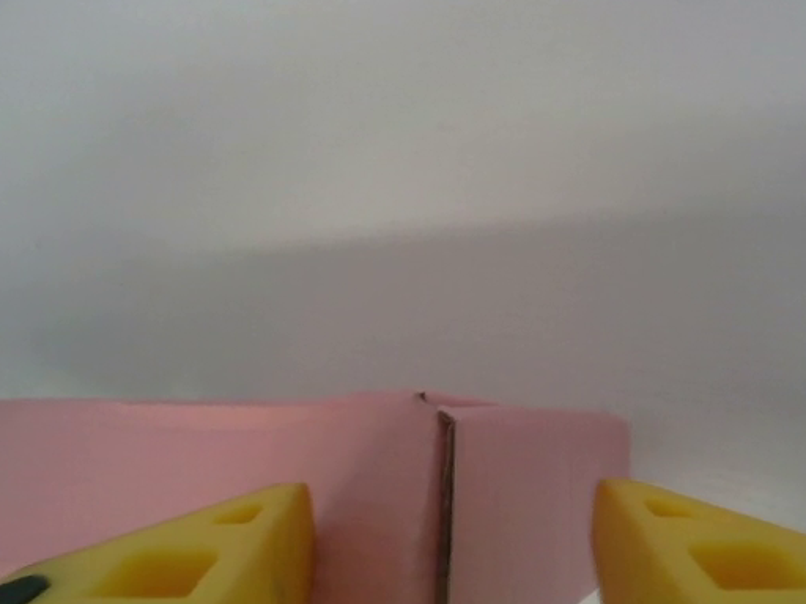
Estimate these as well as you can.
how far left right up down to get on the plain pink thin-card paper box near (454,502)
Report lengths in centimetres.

Left by 0.1cm; up by 0.6cm.

